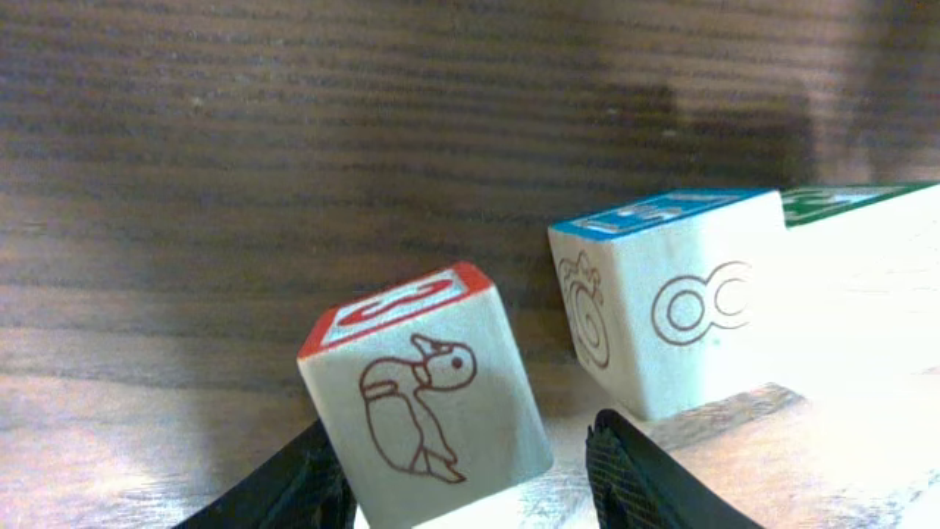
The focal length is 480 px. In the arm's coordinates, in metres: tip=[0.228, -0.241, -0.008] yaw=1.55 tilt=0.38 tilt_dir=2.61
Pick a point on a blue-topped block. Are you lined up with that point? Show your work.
Blue-topped block: at (669, 301)
Spot straight below the gripper: (468, 433)
Offset right in the image ~ 0.026 m
Offset up in the image ~ 0.032 m
Image right, in the arm's axes = (cos(yaw), sin(yaw)) = (cos(1.55), sin(1.55)) = (0.021, 1.000)
Image up, in the arm's axes = (-sin(yaw), cos(yaw)) = (-1.000, 0.021)
Move = offset right * image right + offset up * image up = 0.026 * (0.021, 1.000) + 0.032 * (-1.000, 0.021) = (-0.031, 0.027) m
Goal = tip + move = (0.228, -0.241) + (-0.031, 0.027) = (0.197, -0.214) m
Distance to move = sqrt((-0.031)**2 + 0.027**2) = 0.041 m
Lined up (within 0.02 m)? 0.041 >= 0.02, so no
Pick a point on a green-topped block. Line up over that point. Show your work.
Green-topped block: at (867, 281)
Spot straight below the gripper: (468, 433)
Offset right in the image ~ 0.064 m
Offset up in the image ~ 0.034 m
Image right, in the arm's axes = (cos(yaw), sin(yaw)) = (cos(1.55), sin(1.55)) = (0.021, 1.000)
Image up, in the arm's axes = (-sin(yaw), cos(yaw)) = (-1.000, 0.021)
Move = offset right * image right + offset up * image up = 0.064 * (0.021, 1.000) + 0.034 * (-1.000, 0.021) = (-0.033, 0.065) m
Goal = tip + move = (0.228, -0.241) + (-0.033, 0.065) = (0.195, -0.176) m
Distance to move = sqrt((-0.033)**2 + 0.065**2) = 0.073 m
Lined up before the move (within 0.02 m)? 0.073 >= 0.02, so no
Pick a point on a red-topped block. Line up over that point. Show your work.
Red-topped block: at (428, 388)
Spot straight below the gripper: (468, 433)
Offset right in the image ~ -0.010 m
Offset up in the image ~ 0.020 m
Image right, in the arm's axes = (cos(yaw), sin(yaw)) = (cos(1.55), sin(1.55)) = (0.021, 1.000)
Image up, in the arm's axes = (-sin(yaw), cos(yaw)) = (-1.000, 0.021)
Move = offset right * image right + offset up * image up = -0.010 * (0.021, 1.000) + 0.020 * (-1.000, 0.021) = (-0.020, -0.010) m
Goal = tip + move = (0.228, -0.241) + (-0.020, -0.010) = (0.208, -0.251) m
Distance to move = sqrt((-0.020)**2 + (-0.010)**2) = 0.022 m
Lined up before the move (within 0.02 m)? 0.022 >= 0.02, so no
